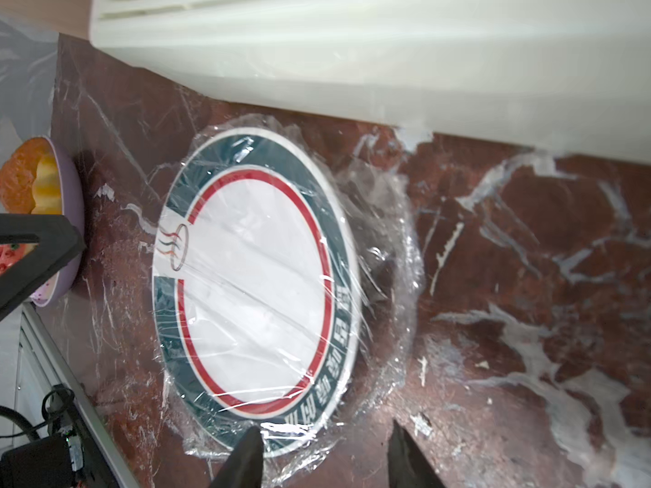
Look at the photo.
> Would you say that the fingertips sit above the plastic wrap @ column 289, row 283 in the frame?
no
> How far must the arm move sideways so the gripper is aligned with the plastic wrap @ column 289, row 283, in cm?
left by 2.1 cm
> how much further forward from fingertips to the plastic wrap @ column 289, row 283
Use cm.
approximately 9.3 cm
